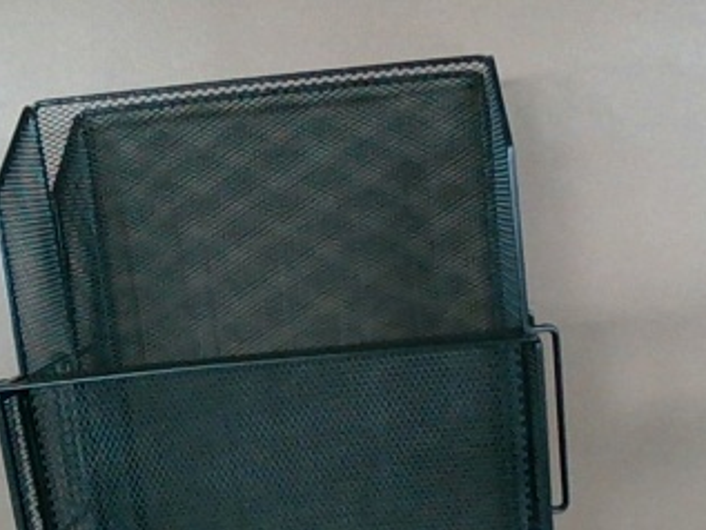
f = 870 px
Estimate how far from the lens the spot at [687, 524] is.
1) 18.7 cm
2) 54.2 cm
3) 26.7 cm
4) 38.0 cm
2) 54.2 cm
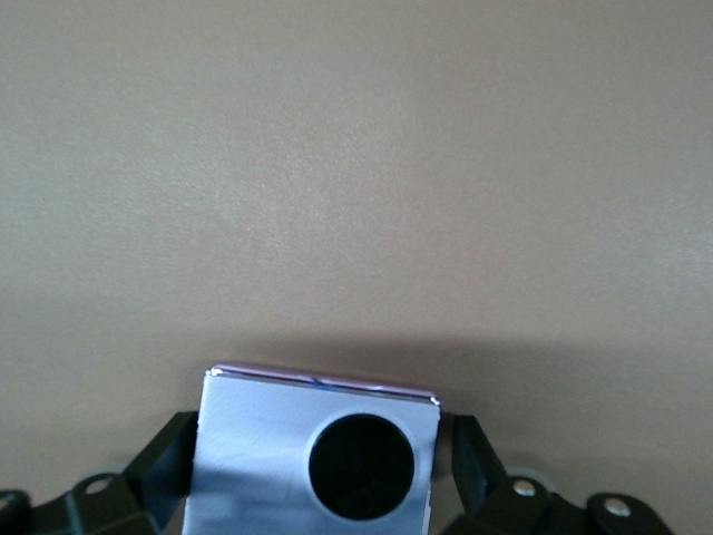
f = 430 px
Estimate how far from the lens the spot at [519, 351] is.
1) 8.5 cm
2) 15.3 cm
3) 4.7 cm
2) 15.3 cm
